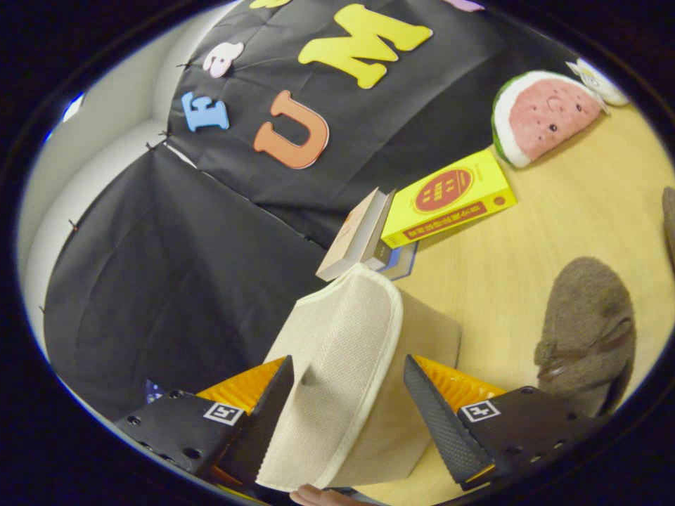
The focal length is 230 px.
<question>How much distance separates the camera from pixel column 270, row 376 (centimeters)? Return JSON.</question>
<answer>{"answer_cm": 10.7}</answer>
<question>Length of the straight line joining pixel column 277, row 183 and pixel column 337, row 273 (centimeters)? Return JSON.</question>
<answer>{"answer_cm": 64.5}</answer>
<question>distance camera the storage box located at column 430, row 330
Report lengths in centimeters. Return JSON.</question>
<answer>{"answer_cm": 18.7}</answer>
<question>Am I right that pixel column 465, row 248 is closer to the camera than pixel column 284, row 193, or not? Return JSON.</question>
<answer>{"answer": true}</answer>
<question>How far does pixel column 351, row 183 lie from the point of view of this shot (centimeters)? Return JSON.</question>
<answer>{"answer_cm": 81.4}</answer>
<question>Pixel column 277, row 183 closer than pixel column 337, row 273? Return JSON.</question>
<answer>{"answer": false}</answer>
